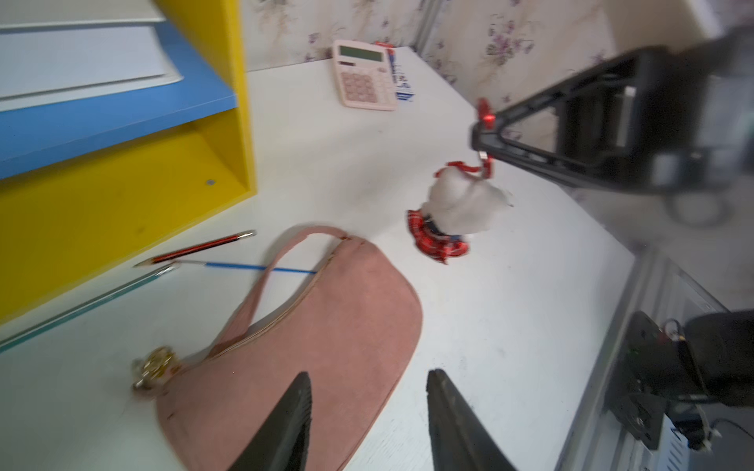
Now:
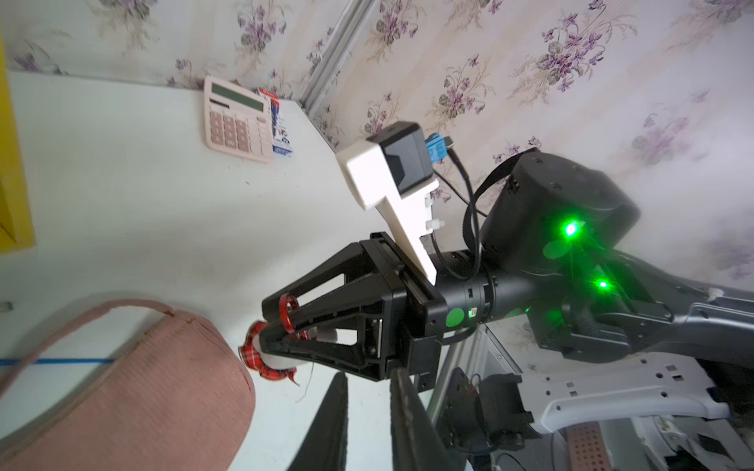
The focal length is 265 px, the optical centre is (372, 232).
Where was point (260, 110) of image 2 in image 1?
[380, 60]
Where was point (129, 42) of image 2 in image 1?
[277, 30]
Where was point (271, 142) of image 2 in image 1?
[393, 90]
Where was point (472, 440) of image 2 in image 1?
[673, 390]
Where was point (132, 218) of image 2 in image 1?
[306, 170]
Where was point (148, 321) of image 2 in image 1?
[331, 245]
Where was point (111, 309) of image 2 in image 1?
[308, 235]
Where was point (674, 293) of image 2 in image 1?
moved
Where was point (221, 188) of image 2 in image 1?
[360, 138]
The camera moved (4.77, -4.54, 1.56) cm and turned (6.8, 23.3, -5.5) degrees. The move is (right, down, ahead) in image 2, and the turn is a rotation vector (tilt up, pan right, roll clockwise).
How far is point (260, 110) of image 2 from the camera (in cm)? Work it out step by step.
Match in image 1: (380, 60)
Lens distortion: small, but non-square pixels can throw off triangulation
Estimated depth: about 55.7 cm
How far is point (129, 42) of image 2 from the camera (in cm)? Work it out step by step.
Match in image 1: (277, 30)
Lens distortion: small, but non-square pixels can throw off triangulation
Estimated depth: about 41.8 cm
